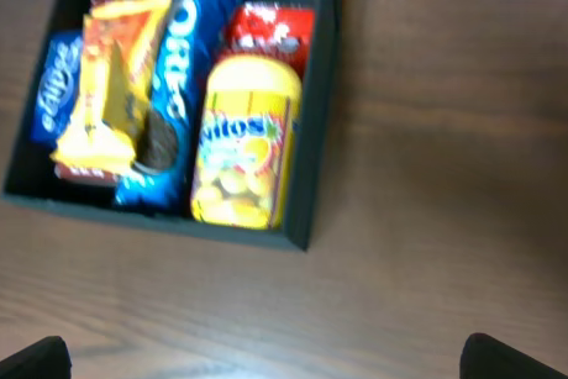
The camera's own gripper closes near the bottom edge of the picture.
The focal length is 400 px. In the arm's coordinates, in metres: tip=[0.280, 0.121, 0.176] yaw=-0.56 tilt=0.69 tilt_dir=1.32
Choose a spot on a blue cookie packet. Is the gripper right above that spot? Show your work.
Blue cookie packet: at (58, 87)
Going straight down, the gripper lands at: (327, 332)
Error right in the image ≈ -0.168 m
Error up in the image ≈ 0.158 m
Image right, in the arm's axes = (cos(yaw), sin(yaw)) = (cos(-0.56), sin(-0.56)) = (0.847, -0.531)
Image up, in the arm's axes = (-sin(yaw), cos(yaw)) = (0.531, 0.847)
Move = error right · image right + error up · image up = -0.168 · (0.847, -0.531) + 0.158 · (0.531, 0.847) = (-0.058, 0.223) m
New position = tip + move = (0.280, 0.121) + (-0.058, 0.223) = (0.222, 0.344) m
Distance to move = √((-0.058)² + 0.223²) = 0.230 m
Lined up (within 0.02 m)? 0.230 ≥ 0.02, so no
